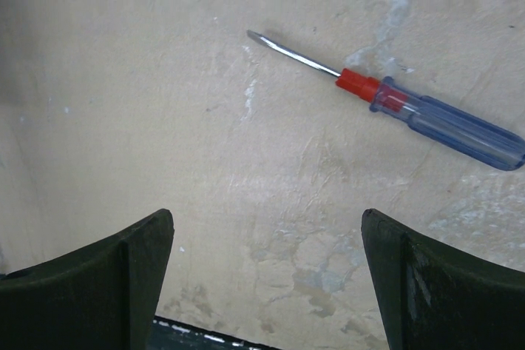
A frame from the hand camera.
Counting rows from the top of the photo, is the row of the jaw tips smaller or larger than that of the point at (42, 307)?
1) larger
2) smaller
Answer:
2
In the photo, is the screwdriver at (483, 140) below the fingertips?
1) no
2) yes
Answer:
1
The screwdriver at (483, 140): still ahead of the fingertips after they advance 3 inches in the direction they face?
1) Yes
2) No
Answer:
2
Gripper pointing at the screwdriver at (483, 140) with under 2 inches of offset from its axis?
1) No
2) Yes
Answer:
1
